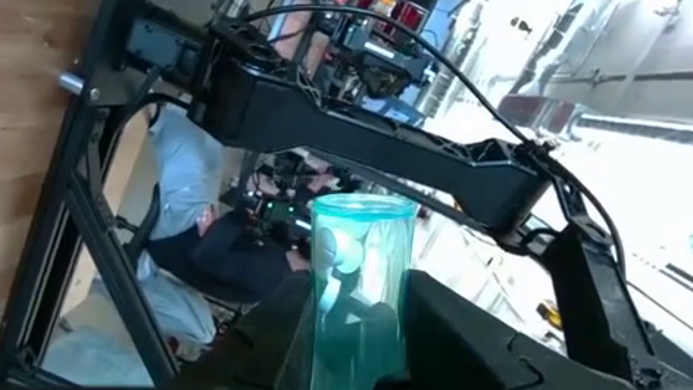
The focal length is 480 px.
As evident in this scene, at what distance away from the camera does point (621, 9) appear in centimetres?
395.6

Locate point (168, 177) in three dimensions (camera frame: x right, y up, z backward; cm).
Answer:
(-68.4, 6.7, -179.6)

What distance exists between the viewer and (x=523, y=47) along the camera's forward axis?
4.267m

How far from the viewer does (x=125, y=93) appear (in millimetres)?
394

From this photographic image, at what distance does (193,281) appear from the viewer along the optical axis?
6.257 ft

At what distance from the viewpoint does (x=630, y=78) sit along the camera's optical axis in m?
3.591

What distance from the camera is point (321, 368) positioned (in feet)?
0.325

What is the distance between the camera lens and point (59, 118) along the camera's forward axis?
375 mm

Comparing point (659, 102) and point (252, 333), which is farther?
point (659, 102)

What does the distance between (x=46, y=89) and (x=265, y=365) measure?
1.198 feet

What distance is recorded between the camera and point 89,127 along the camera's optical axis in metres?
0.385

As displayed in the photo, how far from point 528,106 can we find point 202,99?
4.262m

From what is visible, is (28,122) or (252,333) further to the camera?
(28,122)

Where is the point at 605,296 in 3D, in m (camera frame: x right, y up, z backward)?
(0.180, -0.071, -0.338)

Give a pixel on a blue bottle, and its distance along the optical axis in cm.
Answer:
(364, 274), 9.8 cm

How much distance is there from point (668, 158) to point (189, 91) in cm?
338.1

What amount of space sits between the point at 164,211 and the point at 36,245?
58.54 inches

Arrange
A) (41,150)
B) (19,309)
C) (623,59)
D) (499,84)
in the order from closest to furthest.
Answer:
(41,150)
(19,309)
(623,59)
(499,84)
